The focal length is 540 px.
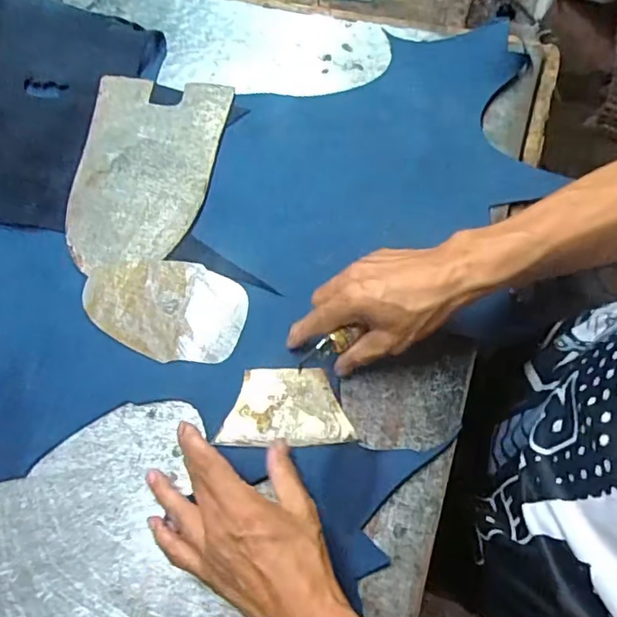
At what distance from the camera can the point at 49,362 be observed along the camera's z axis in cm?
46.8

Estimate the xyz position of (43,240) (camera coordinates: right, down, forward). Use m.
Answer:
(-0.257, -0.066, 0.521)

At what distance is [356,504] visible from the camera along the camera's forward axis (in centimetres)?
41.8

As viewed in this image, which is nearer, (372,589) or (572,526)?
(572,526)

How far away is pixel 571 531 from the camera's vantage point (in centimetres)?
33.3

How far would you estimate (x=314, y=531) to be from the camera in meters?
0.358

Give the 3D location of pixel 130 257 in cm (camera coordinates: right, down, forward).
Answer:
(-16.9, -4.9, 50.9)

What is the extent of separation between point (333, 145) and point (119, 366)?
31.9cm

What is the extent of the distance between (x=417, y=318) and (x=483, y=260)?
6.2cm

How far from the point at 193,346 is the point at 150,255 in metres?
0.103

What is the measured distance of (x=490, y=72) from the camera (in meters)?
0.581

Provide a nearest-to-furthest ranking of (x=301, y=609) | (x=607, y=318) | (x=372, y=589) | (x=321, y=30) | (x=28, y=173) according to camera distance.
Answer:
(x=301, y=609)
(x=372, y=589)
(x=607, y=318)
(x=28, y=173)
(x=321, y=30)

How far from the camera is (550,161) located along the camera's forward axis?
67.93 inches

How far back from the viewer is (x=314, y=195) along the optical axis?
0.560m

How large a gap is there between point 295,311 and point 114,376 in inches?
6.60

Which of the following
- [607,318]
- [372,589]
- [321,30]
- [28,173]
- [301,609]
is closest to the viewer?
[301,609]

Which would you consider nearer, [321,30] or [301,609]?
[301,609]

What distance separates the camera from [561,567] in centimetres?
34.2

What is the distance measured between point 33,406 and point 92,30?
427 millimetres

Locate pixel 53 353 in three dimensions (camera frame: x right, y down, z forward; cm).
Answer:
(-22.4, 3.9, 47.1)

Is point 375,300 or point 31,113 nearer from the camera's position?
point 375,300

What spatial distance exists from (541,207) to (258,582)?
1.031 feet

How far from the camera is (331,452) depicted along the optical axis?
43.3 centimetres
